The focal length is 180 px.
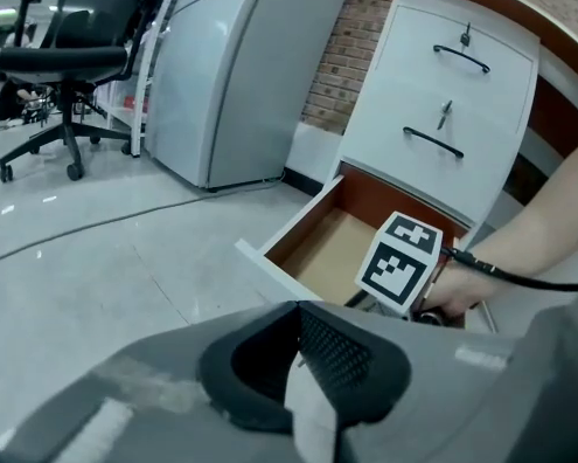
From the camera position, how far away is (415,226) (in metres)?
0.172

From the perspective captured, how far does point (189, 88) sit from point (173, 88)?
0.407 ft

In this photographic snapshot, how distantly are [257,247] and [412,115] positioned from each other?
17.68 inches

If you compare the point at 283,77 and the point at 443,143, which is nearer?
the point at 443,143

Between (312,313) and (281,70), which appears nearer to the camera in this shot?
(312,313)

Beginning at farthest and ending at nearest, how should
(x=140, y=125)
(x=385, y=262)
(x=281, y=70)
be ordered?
1. (x=140, y=125)
2. (x=281, y=70)
3. (x=385, y=262)

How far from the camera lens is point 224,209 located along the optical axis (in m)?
0.552

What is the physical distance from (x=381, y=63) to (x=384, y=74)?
2.5 cm

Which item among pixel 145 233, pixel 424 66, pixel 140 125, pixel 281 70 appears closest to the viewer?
pixel 424 66

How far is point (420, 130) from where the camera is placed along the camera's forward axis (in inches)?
9.28

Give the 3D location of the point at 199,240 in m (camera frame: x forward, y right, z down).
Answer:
(0.408, -0.219, 0.025)

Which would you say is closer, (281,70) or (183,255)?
(183,255)

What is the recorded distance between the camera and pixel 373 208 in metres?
0.382

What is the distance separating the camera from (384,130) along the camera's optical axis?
10.59 inches

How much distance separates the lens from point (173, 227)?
40.9 centimetres

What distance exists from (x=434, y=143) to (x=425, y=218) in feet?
0.494

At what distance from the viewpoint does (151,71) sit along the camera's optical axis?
497 millimetres

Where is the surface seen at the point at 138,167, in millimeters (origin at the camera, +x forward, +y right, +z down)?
(599, -654, -257)

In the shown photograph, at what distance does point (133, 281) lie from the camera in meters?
0.262

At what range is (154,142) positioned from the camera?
0.597m

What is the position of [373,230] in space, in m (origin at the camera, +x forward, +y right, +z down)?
(0.405, 0.203, 0.001)

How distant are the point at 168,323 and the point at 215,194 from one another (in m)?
0.477

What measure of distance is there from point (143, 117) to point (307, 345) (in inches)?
42.68
